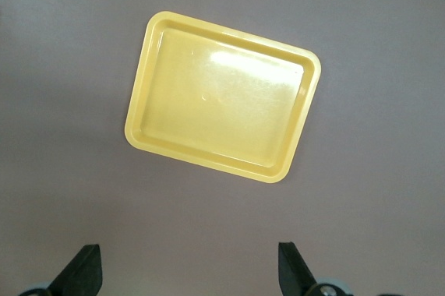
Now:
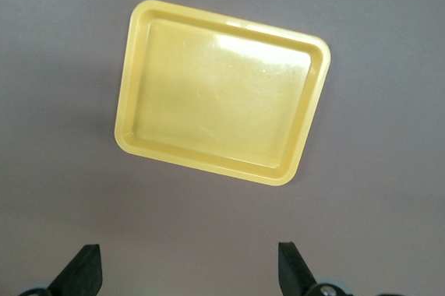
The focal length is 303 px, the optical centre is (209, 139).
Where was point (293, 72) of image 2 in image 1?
[288, 81]
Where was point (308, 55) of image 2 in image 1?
[301, 67]
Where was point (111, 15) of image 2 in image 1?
[128, 23]
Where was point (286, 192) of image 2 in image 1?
[279, 189]
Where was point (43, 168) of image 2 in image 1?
[52, 161]
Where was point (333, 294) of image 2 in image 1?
on the gripper
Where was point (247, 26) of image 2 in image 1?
[249, 38]
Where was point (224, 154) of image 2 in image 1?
[224, 153]
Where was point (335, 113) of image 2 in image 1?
[324, 119]
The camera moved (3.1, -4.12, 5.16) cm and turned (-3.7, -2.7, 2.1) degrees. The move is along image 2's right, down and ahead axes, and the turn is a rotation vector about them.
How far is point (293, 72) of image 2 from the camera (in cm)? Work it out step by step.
Match in image 1: (288, 81)
Lens distortion: small
Without the rotation = (288, 81) rotated by (3.7, 2.7, -2.1) degrees = (302, 56)
Disparity in y = 56 - 72 = -16 px
Pixels from centre = 56 - 139 = -83 px
Depth = (focal length * move down - pixels from centre * move ahead) / disparity = (303 * (-4.12) - (-83) * 5.16) / (-16) = (-1248.36 - (-428.28)) / (-16) = -820.08 / (-16) = 51.3 cm
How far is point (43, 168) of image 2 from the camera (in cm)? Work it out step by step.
Match in image 1: (52, 161)
Lens distortion: small
Without the rotation = (52, 161) rotated by (3.7, 2.7, -2.1) degrees = (71, 146)
Disparity in x = 71 - 43 = 28 px
Pixels from centre = 71 - 209 = -138 px
Depth = (focal length * move right - pixels from centre * move ahead) / disparity = (303 * 3.1 - (-138) * 5.16) / 28 = (939.3 - (-712.08)) / 28 = 1651.38 / 28 = 59.0 cm
